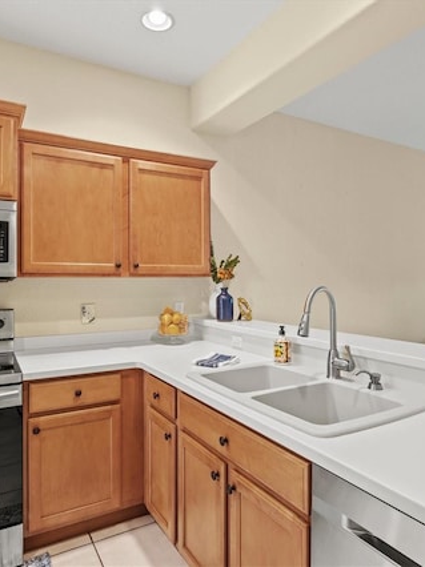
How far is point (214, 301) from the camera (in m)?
2.902
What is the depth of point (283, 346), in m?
2.015
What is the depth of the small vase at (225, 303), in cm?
281.1
